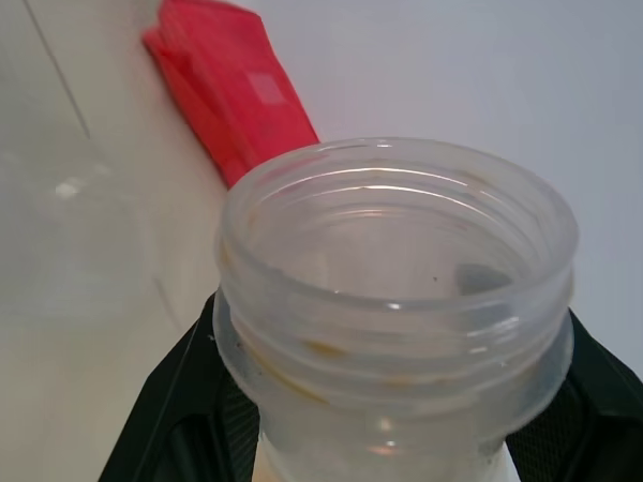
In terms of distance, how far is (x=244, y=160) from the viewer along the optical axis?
1.620ft

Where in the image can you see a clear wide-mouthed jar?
[393, 309]

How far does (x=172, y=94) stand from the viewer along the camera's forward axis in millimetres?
478

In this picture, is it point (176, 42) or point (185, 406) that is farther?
point (176, 42)

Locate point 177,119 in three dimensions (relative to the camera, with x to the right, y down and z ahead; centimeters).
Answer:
(-15.7, -13.3, 46.6)

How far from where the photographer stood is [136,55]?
1.483 feet

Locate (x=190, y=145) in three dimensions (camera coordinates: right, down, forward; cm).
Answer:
(-14.2, -10.4, 46.3)

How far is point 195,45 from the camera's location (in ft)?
1.46

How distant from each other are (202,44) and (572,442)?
49.0cm

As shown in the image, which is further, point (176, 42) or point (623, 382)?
point (176, 42)

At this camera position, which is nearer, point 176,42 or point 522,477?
point 522,477

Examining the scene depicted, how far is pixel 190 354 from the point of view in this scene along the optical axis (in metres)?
0.07

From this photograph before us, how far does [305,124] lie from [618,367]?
60.6 centimetres

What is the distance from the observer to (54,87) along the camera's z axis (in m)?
0.34

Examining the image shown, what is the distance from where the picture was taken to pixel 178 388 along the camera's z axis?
62 mm

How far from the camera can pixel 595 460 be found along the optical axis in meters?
0.06

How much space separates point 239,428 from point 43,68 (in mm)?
378

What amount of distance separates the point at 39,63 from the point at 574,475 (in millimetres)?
414
